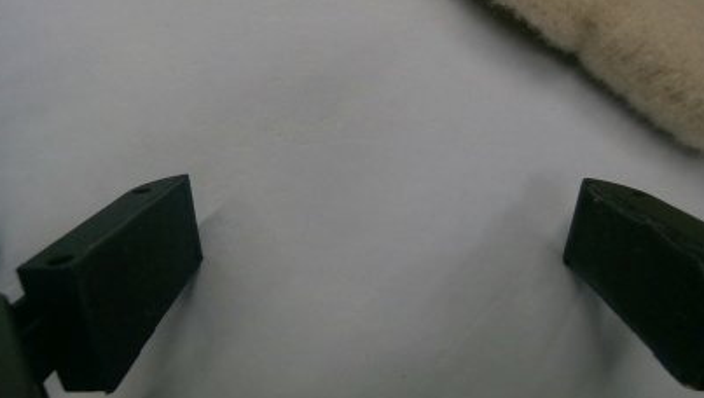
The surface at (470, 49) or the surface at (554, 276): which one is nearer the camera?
surface at (554, 276)
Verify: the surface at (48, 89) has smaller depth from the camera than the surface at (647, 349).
No
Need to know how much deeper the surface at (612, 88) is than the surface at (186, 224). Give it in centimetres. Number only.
3.8
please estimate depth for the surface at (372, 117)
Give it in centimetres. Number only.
11.4
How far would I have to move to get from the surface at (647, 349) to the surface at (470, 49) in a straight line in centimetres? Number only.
9.9
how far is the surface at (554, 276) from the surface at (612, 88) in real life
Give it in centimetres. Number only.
6.8
